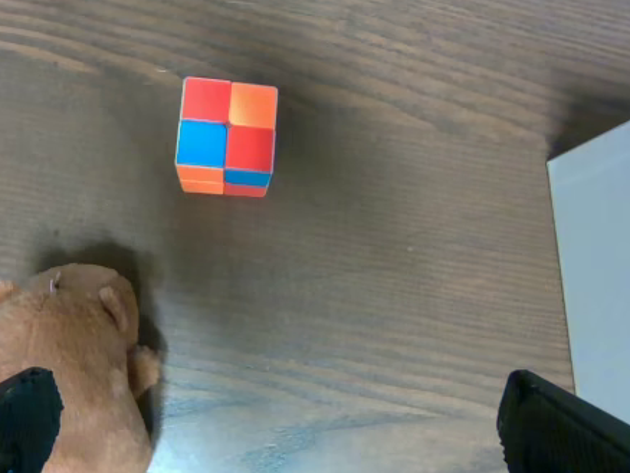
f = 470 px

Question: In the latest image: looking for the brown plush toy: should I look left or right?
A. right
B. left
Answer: B. left

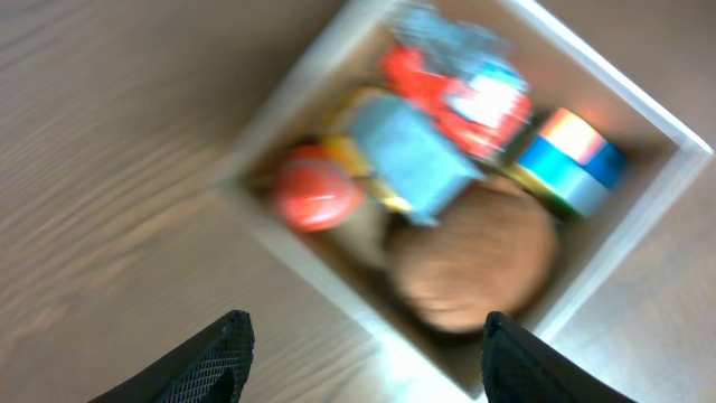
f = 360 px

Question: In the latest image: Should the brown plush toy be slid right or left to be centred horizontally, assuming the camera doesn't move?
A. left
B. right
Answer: A. left

